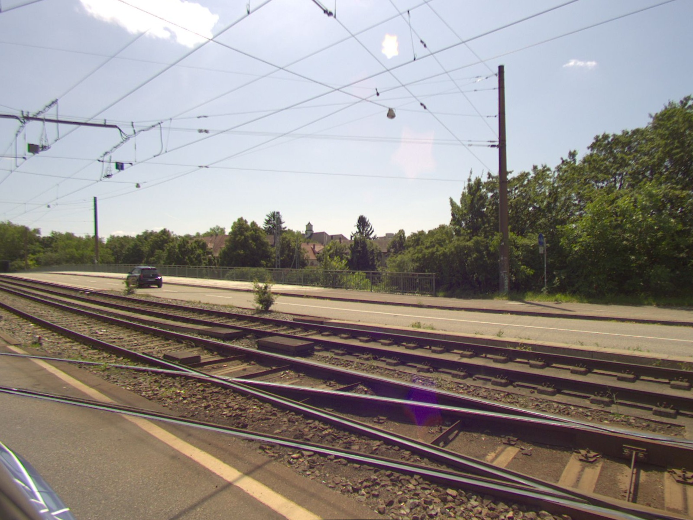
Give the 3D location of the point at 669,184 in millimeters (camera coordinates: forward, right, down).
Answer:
(19415, 15089, -3414)

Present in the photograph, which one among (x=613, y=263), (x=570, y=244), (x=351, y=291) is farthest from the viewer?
(x=351, y=291)

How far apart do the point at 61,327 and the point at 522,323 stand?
487 inches

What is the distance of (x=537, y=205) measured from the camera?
77.9ft

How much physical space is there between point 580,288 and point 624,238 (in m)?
3.33

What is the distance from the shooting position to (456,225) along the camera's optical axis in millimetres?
25060

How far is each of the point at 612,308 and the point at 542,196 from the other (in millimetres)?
9343

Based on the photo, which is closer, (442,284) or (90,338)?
(90,338)

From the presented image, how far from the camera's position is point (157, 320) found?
12.5 meters

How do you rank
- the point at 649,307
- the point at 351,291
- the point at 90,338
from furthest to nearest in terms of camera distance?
the point at 351,291 > the point at 649,307 > the point at 90,338

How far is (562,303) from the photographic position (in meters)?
17.4

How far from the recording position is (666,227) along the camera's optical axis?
19733 mm

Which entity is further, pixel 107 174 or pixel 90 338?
pixel 107 174

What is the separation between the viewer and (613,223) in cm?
2120

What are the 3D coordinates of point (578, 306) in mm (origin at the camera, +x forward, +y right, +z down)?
(16169, 8931, 1731)

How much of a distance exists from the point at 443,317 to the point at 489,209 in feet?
46.7

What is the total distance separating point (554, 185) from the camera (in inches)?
905

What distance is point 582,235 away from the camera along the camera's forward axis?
19.8 meters

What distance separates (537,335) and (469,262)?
12984 millimetres

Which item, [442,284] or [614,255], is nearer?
[614,255]

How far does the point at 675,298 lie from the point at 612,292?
258cm

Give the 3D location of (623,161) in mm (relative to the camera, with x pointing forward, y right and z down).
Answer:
(24063, 15915, -5494)

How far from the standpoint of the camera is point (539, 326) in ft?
38.5
